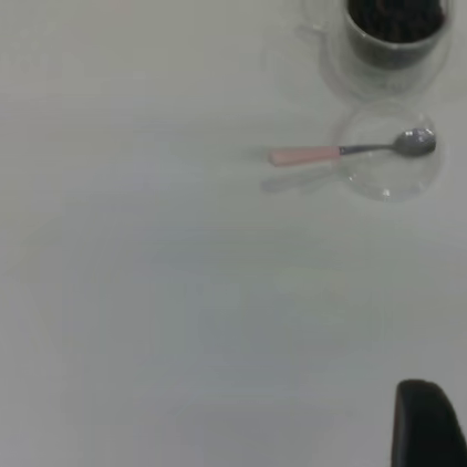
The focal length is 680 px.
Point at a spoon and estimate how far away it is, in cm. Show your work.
Position in the image: (413, 143)
Opposite edges: (272, 164), (435, 139)
Span in pixels = sqrt((435 - 272)^2 + (164 - 139)^2) = 165 px
Actual span: about 13.4 cm
Distance = focal length * actual span / span in pixels = 680 * 13.4 / 165 = 55.2 cm
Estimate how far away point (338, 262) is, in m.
0.52
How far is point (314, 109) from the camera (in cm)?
56.6
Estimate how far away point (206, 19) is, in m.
0.59
